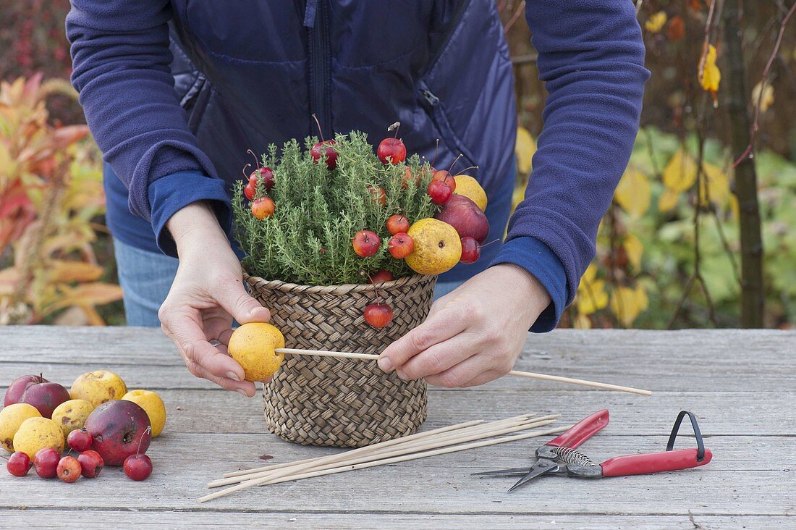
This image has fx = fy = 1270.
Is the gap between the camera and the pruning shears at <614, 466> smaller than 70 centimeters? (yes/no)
no
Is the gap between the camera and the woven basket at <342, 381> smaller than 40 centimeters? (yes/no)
no
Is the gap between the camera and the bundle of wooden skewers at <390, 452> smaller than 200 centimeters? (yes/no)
yes
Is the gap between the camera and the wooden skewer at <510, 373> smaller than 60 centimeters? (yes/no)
no
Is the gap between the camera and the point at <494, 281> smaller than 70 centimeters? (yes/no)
no
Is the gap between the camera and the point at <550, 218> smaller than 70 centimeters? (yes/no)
no
